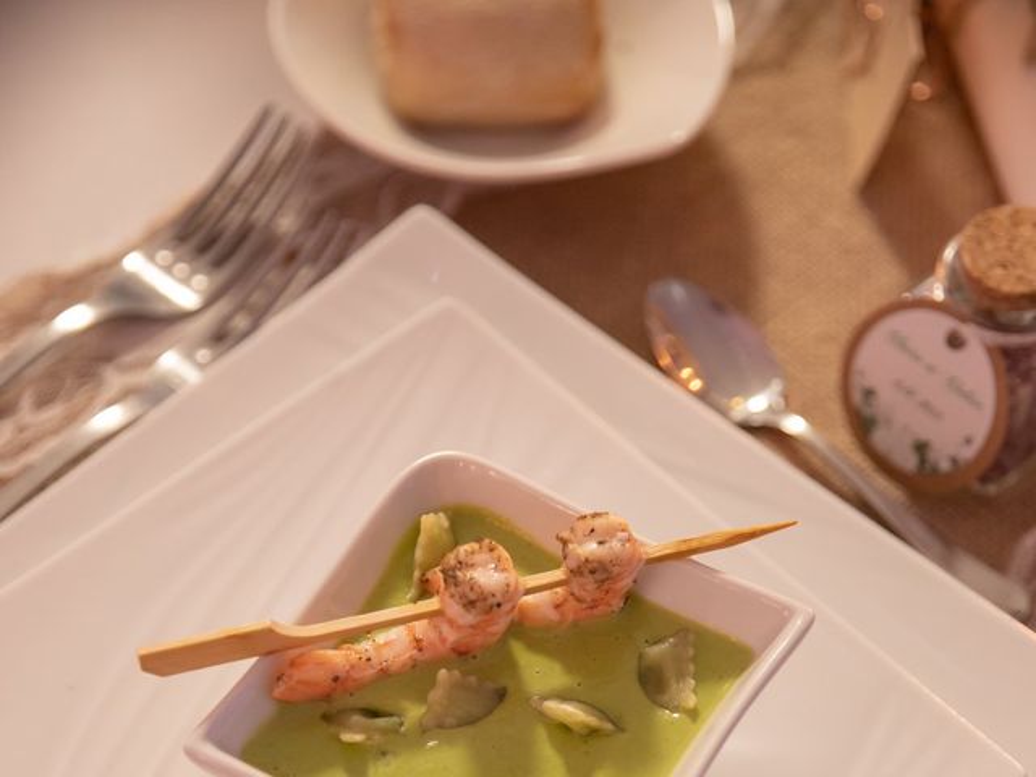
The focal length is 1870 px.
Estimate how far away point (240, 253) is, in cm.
43.4
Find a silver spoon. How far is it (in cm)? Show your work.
Position in the image: (761, 402)
Edge pixels: (648, 295), (1023, 619)
Apparent size = √((1023 - 648)² + (619 - 295)²) = 496 px
Real size ≈ 11.1 cm
Distance = focal length × real size / apparent size = 1870 × 11.1 / 496 = 41.8 cm
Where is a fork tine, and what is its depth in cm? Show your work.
Position in the image: (259, 211)
Edge pixels: (214, 279), (308, 135)
Apparent size = √((308 - 214)² + (279 - 135)²) = 172 px
Real size ≈ 4.0 cm
Distance = focal length × real size / apparent size = 1870 × 4.0 / 172 = 43.5 cm
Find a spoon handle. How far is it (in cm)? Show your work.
Position in the image: (915, 526)
Edge pixels: (776, 416), (1028, 614)
Apparent size = √((1028 - 776)² + (614 - 416)²) = 320 px
Real size ≈ 6.7 cm
Distance = focal length × real size / apparent size = 1870 × 6.7 / 320 = 39.2 cm
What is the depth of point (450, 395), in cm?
39.2
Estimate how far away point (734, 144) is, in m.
0.479
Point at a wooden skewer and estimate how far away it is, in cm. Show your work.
Position in the image: (381, 619)
Edge pixels: (143, 667), (793, 522)
Apparent size = √((793 - 143)² + (667 - 522)²) = 666 px
Real size ≈ 11.4 cm
Distance = focal length × real size / apparent size = 1870 × 11.4 / 666 = 32.0 cm
